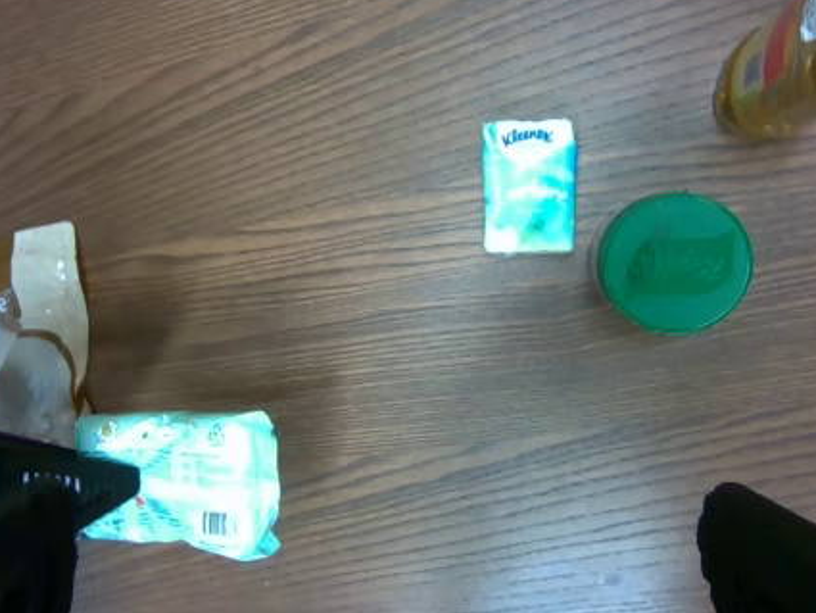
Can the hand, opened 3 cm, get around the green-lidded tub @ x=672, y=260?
no

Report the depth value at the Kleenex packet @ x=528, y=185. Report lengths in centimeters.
35.0 cm

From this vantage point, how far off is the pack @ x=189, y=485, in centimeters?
32.4 cm

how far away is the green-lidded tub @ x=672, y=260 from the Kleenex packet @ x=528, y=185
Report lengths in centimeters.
9.6 cm

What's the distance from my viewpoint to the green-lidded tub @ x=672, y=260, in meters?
0.283 m

